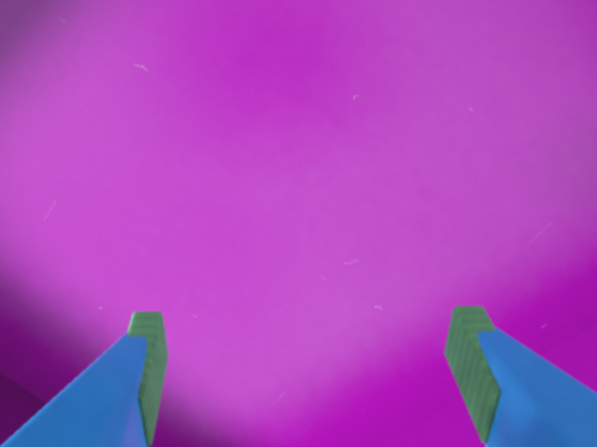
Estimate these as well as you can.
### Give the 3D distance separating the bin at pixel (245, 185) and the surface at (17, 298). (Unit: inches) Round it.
Looks like 4 inches.

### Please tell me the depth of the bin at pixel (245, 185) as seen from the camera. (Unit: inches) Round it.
8 inches.

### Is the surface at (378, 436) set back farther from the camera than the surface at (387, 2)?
Yes

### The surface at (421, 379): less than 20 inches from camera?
Yes

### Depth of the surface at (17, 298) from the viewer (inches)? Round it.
The depth is 9 inches.

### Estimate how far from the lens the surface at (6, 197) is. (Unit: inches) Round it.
8 inches or so.

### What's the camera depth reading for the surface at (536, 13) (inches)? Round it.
Somewhere near 7 inches.

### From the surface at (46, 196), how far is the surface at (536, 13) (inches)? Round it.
roughly 7 inches

